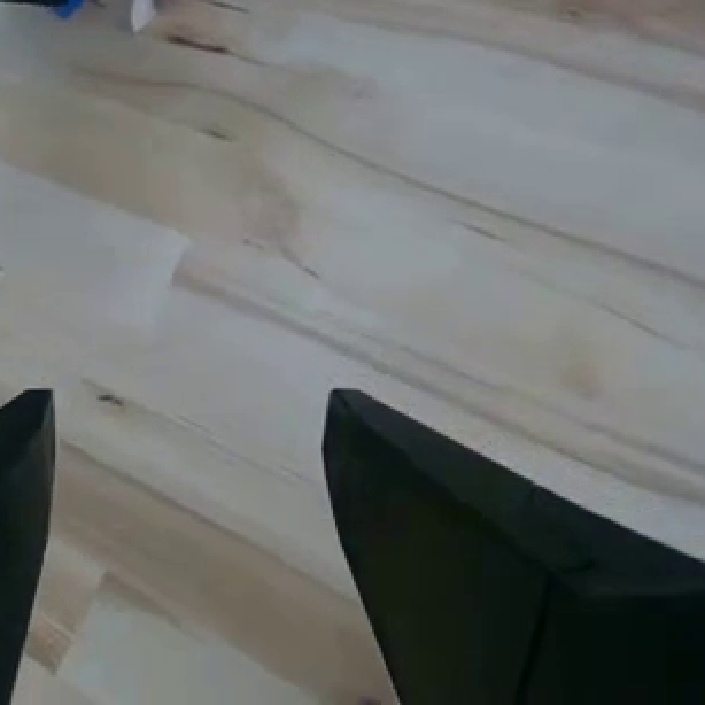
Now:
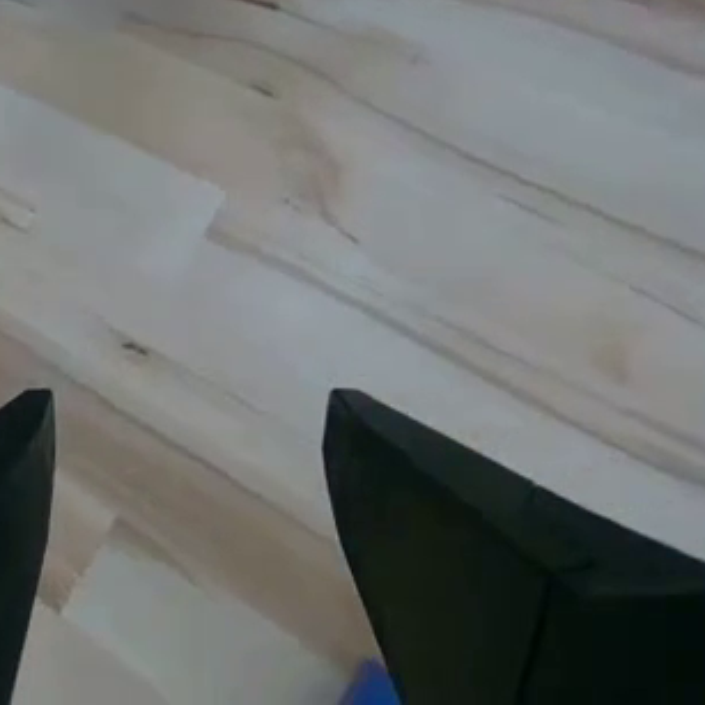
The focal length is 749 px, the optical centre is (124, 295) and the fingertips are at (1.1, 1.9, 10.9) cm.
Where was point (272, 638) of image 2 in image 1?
[270, 684]
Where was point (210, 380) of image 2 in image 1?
[187, 426]
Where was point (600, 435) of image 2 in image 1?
[569, 452]
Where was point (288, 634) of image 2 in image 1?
[283, 680]
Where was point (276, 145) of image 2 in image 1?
[234, 188]
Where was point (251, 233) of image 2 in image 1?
[214, 275]
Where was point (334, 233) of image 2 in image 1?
[295, 270]
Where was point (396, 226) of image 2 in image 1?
[356, 259]
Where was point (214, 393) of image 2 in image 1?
[193, 440]
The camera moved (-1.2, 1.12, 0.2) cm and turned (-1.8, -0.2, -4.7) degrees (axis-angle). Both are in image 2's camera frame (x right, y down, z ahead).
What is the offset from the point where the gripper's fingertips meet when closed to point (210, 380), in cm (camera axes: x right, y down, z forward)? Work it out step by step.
Same point in image 1: (187, 426)
Lens distortion: small
Corrected for the turn = (187, 426) rotated by (1.8, 0.2, 4.7) degrees = (179, 407)
Parallax in x = 179 - 210 = -31 px
Pixels from centre = 179 - 124 = 55 px
Depth = (focal length * move right - pixels from centre * move ahead) / parallax = (749 * (-1.2) - 55 * 0.2) / (-31) = (-898.8 - 11) / (-31) = -909.8 / (-31) = 29.3 cm
Right of the camera = (x - centre x) * depth / focal length = (210 - 124) * 29.3 / 749 = 3.4 cm
Down from the camera = (y - centre y) * depth / focal length = (380 - 295) * 29.3 / 749 = 3.3 cm
From the fingertips = (right, down, depth) - fingertips = (3.4, 3.3, 29.3) - (1.1, 1.9, 10.9) = (2.3, 1.4, 18.4) cm
Between the fingers? no
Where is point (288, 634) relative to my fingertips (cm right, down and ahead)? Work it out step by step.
Same point in image 1: (283, 680)
Lens distortion: small
Corrected for the turn = (283, 680) rotated by (1.8, 0.2, 4.7) degrees = (253, 663)
Parallax in x = 253 - 288 = -35 px
Pixels from centre = 253 - 124 = 129 px
Depth = (focal length * move right - pixels from centre * move ahead) / parallax = (749 * (-1.2) - 129 * 0.2) / (-35) = (-898.8 - 25.8) / (-35) = -924.6 / (-35) = 26.4 cm
Right of the camera: about 5.8 cm
Down from the camera: about 12.1 cm
From the fingertips = (right, down, depth) - fingertips = (5.8, 12.1, 26.4) - (1.1, 1.9, 10.9) = (4.7, 10.2, 15.5) cm
Between the fingers? no
